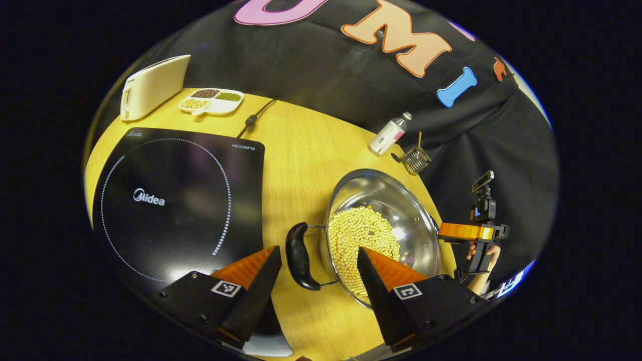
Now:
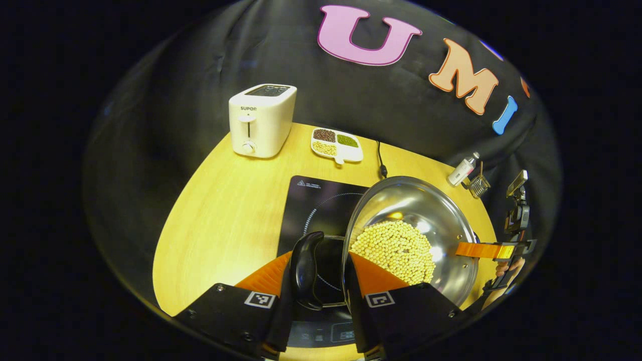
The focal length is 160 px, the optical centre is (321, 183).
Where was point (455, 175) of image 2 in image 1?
[378, 140]
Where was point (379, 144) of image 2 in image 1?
[274, 102]
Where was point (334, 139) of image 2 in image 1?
[212, 96]
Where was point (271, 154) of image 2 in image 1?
[139, 115]
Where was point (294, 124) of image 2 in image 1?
[184, 89]
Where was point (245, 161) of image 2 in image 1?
[124, 125]
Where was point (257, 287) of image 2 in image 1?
on the gripper
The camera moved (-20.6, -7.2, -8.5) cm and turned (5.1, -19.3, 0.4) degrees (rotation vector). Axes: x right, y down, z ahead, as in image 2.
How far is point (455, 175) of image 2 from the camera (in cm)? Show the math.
Match in image 1: (378, 140)
Lens distortion: too large to triangulate
Depth by eye ≈ 46.4 cm
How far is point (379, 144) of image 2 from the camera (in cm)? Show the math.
Match in image 1: (274, 102)
Lens distortion: too large to triangulate
Depth by eye ≈ 52.6 cm
